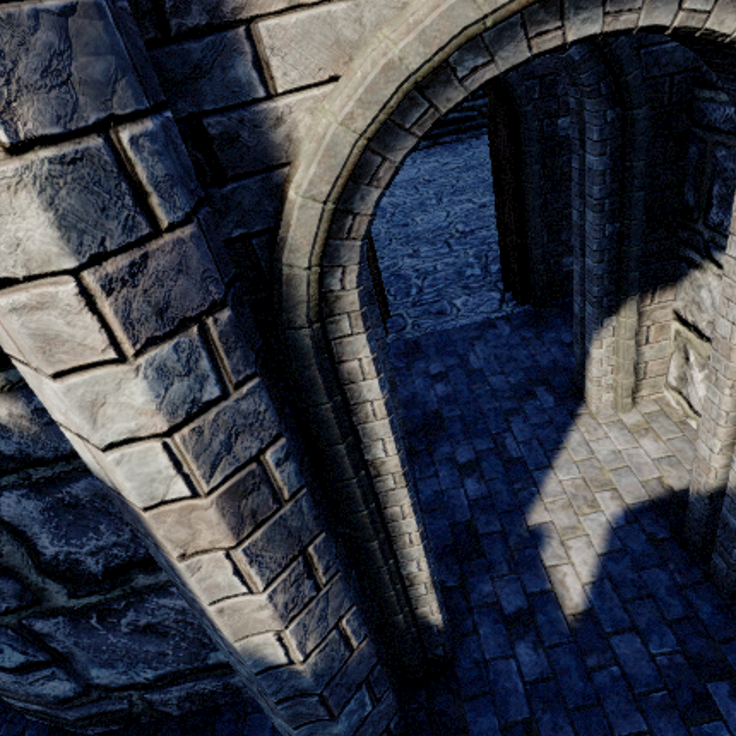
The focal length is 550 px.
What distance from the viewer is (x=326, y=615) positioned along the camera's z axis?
2.22 m

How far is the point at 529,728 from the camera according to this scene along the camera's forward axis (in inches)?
110

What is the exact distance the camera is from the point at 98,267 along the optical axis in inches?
52.8

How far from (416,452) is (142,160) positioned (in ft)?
12.8

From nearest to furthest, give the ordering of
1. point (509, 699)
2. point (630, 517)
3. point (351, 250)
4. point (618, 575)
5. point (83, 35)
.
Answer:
1. point (83, 35)
2. point (351, 250)
3. point (509, 699)
4. point (618, 575)
5. point (630, 517)

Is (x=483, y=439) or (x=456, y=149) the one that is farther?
(x=456, y=149)

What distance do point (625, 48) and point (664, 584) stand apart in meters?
3.29

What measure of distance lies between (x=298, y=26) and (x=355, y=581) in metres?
2.16

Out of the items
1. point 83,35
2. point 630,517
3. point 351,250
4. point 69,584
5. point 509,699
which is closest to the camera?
point 83,35

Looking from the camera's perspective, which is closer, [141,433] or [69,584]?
[141,433]

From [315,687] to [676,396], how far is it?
12.6 ft

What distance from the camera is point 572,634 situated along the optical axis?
3.17 meters

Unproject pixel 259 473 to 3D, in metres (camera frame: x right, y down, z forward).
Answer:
(-0.35, 0.35, 1.81)

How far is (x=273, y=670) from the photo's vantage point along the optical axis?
219 cm

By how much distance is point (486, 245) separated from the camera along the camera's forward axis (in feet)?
28.6

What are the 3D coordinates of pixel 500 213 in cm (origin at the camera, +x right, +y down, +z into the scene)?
(161, -183, 663)

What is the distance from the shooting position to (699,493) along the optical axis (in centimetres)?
322

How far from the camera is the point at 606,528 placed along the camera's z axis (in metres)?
3.75

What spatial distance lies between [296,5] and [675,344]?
4032 mm

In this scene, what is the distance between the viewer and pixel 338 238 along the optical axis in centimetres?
185

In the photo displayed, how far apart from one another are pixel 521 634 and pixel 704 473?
1485mm

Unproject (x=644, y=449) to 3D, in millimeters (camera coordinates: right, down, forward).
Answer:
(2265, 673, 4294)

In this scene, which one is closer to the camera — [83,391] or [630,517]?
[83,391]
